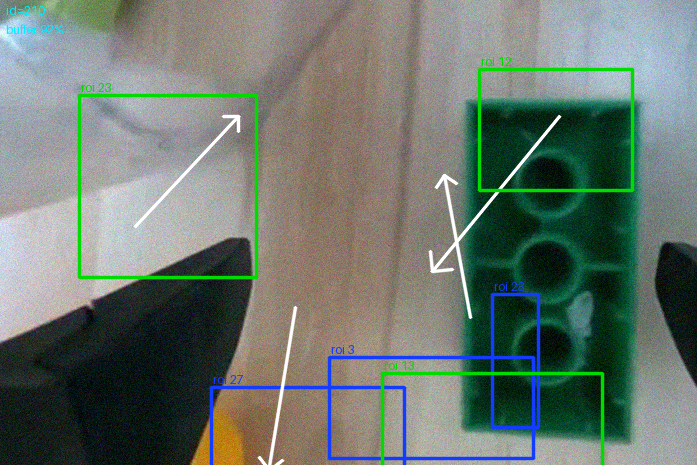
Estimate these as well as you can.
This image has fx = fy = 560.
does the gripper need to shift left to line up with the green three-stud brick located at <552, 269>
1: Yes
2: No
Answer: 2: No
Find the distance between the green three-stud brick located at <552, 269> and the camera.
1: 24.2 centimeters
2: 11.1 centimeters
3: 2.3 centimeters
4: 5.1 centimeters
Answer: 2: 11.1 centimeters
